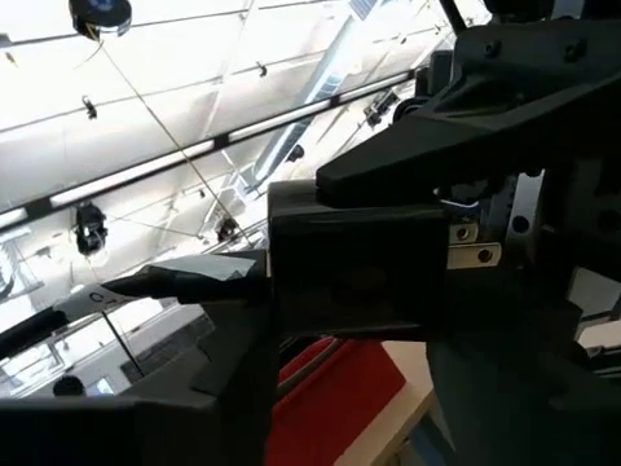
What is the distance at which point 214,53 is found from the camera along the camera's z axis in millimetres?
3542

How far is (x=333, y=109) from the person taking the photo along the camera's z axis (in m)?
4.645

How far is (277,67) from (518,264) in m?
4.438

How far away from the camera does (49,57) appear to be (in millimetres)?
2636

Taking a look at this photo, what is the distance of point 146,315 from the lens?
4.514 meters

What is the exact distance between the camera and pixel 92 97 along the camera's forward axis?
3071 mm

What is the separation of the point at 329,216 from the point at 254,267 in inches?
1.07

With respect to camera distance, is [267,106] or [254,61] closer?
[254,61]

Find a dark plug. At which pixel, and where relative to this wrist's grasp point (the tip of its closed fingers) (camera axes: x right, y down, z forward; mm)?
(348, 264), offset (-2, -13, -14)

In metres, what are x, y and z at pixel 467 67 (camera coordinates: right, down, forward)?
(0.051, -0.053, 0.134)

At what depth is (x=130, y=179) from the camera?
277.8 centimetres

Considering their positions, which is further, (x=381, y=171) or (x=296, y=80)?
(x=296, y=80)

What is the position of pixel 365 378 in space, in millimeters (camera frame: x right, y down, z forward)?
(152, 403, 1154)

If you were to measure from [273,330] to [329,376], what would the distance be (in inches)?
42.42

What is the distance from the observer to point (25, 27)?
2.405 m

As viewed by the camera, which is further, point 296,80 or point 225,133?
point 296,80

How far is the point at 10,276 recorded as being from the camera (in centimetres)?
337.2

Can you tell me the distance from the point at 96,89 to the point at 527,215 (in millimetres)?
3484
